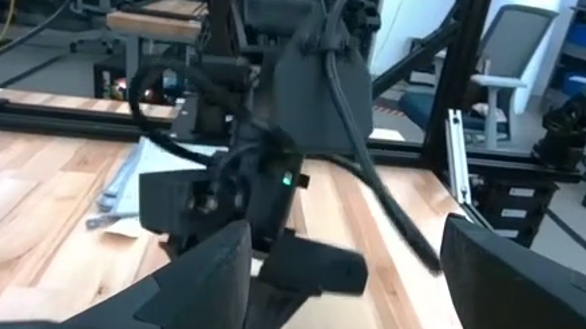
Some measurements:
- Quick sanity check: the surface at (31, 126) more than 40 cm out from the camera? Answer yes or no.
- yes
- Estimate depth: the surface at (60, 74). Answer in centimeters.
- 355.2 cm
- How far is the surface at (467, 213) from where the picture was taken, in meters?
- 0.603 m
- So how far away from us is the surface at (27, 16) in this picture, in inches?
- 164.9 in
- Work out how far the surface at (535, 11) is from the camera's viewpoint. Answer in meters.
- 2.188 m
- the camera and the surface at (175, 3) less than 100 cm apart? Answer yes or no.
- no
